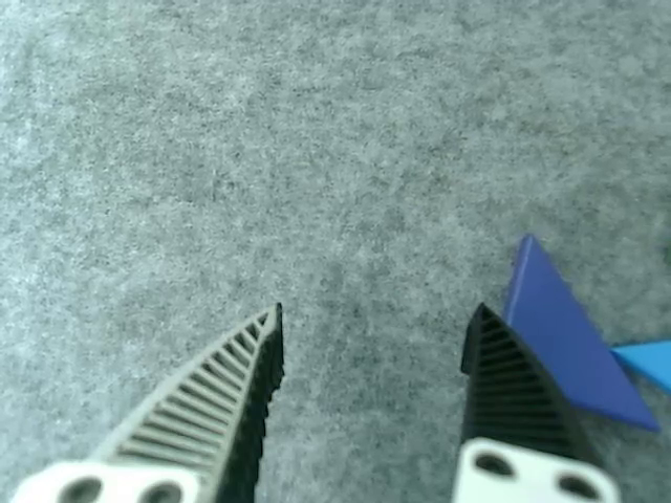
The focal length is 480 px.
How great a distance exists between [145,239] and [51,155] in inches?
2.15

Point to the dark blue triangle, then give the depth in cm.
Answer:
(561,334), 12.5 cm

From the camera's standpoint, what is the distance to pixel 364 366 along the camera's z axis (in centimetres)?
14.3

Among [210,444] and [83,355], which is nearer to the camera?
[210,444]

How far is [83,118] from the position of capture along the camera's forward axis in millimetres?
180

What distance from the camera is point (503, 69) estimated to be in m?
0.163

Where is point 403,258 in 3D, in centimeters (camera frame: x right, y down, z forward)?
(2.4, 0.1, 15.0)

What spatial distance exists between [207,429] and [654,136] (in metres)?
0.160

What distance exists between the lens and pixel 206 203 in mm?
162

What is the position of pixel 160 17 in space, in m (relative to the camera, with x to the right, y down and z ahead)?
(-0.065, -0.093, 0.187)

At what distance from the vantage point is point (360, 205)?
156 millimetres

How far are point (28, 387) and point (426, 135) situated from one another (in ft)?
0.510

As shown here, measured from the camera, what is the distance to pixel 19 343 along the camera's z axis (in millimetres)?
159

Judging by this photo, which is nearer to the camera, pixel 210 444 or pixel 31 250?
pixel 210 444

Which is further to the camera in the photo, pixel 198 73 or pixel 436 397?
pixel 198 73

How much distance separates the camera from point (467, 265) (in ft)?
0.486

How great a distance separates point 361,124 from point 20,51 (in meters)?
0.144

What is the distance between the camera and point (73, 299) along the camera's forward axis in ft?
0.526
